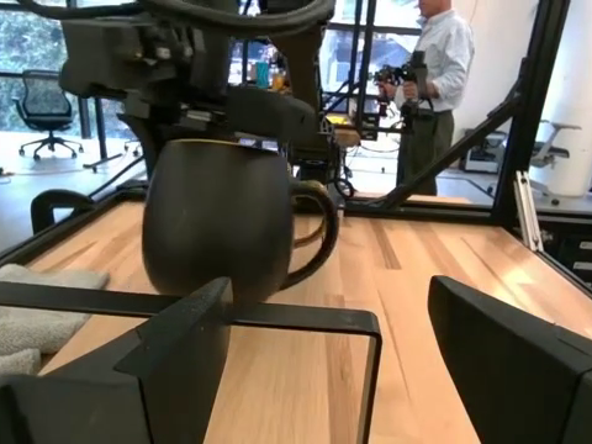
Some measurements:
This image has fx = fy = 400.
Is distance camera to the dark mug at (221, 216) smaller than 60 centimeters? True or false?
=> True.
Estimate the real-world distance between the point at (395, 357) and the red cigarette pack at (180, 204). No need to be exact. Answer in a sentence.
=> The camera can't see the red cigarette pack from here.
